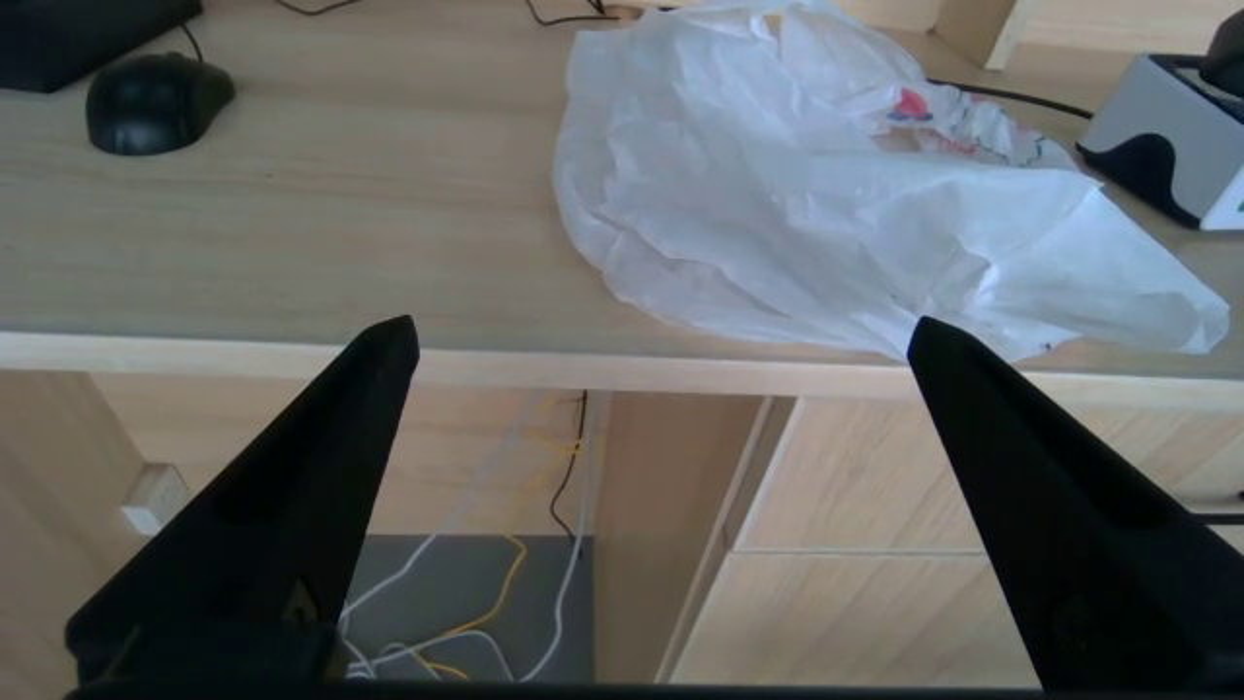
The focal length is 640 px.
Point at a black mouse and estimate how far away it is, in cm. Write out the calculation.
Pixel: (158, 98)
Edges: (90, 137), (216, 68)
Span in the image = sqrt((216 - 90)^2 + (137 - 68)^2) = 144 px
Real span: about 7.9 cm
Distance = focal length * real span / span in the image = 640 * 7.9 / 144 = 35.1 cm
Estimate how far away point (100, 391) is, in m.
0.915
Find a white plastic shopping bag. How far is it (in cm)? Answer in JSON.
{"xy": [817, 175], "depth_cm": 21.4}
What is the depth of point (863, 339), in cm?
27.2
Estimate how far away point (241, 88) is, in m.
0.408
